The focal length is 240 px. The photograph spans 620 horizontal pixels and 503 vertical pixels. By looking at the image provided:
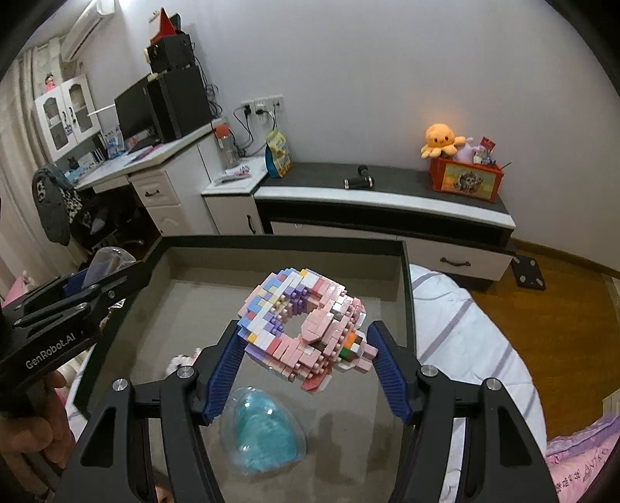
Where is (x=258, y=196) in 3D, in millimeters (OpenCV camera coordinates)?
(-207, -303, 1015)

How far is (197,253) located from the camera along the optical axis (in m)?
0.26

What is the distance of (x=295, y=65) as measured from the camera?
0.82m

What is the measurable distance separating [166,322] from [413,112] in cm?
117.6

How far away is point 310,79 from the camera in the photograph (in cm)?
87.0

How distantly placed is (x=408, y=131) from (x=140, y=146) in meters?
1.56

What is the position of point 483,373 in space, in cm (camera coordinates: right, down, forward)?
(15.5, 9.5, 15.0)

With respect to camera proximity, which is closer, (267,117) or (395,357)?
(395,357)

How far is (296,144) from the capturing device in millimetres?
1151

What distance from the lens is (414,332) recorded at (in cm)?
14.0

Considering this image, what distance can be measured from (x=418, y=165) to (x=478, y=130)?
0.38 meters

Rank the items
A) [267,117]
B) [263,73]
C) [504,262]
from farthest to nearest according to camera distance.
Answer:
[267,117], [263,73], [504,262]

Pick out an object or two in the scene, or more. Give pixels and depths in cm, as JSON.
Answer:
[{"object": "striped sheet", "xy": [465, 341], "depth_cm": 17.6}]

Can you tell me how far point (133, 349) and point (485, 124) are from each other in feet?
4.56

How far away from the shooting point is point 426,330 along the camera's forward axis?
0.19 metres

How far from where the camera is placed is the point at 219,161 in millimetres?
1154

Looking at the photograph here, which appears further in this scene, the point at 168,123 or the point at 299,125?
the point at 299,125

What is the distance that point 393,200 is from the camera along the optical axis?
86.2 cm
